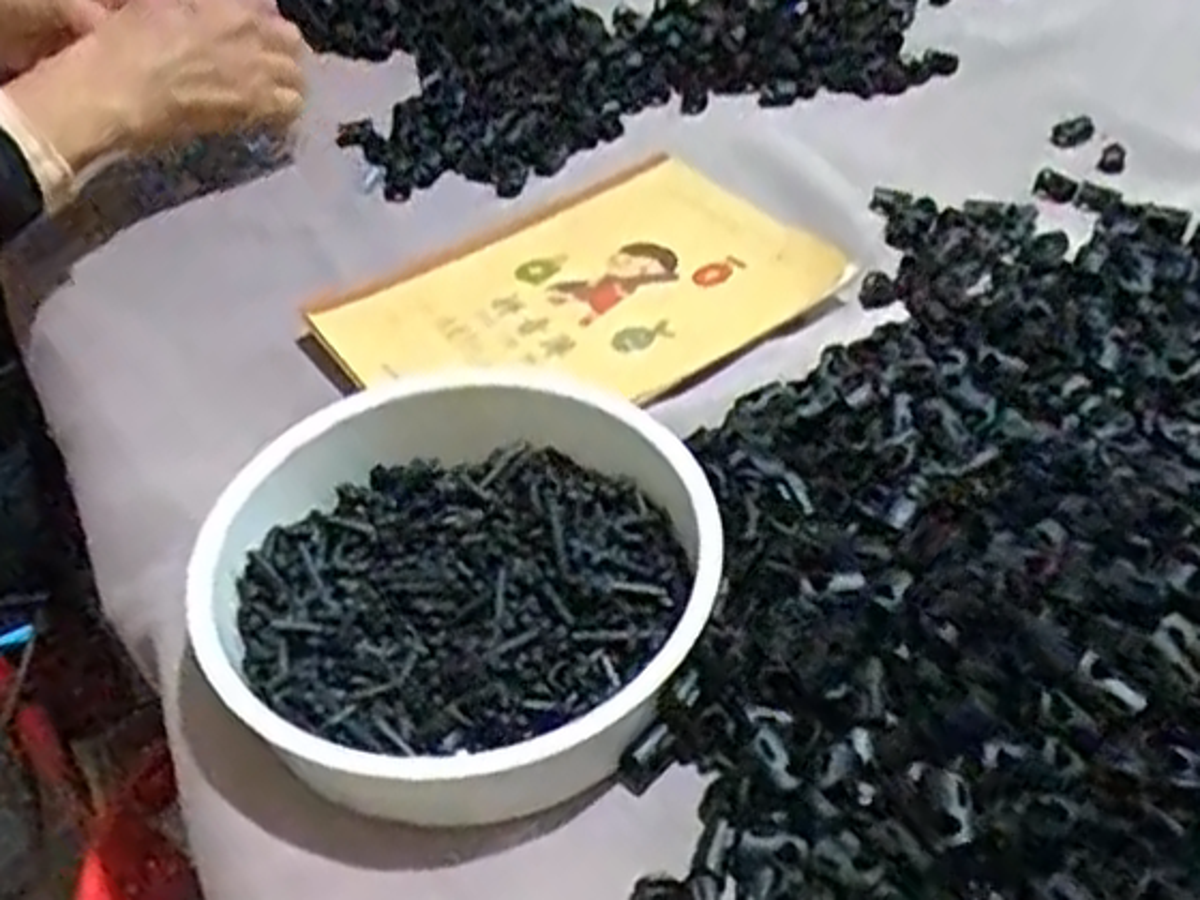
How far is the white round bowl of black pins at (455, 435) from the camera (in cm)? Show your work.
Opposite edges: (184, 590), (719, 590)
Actual size: about 17.3 cm
Size in the image = 719 - 184 = 535 px
Focal length: about 1260 px
Distance = focal length * actual size / size in the image = 1260 * 17.3 / 535 = 40.7 cm
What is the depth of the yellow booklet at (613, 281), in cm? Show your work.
Opposite edges: (304, 337), (855, 267)
Actual size: about 24.8 cm
Size in the image = sqrt((855 - 304)^2 + (337 - 267)^2) = 555 px
Distance = focal length * actual size / size in the image = 1260 * 24.8 / 555 = 56.3 cm
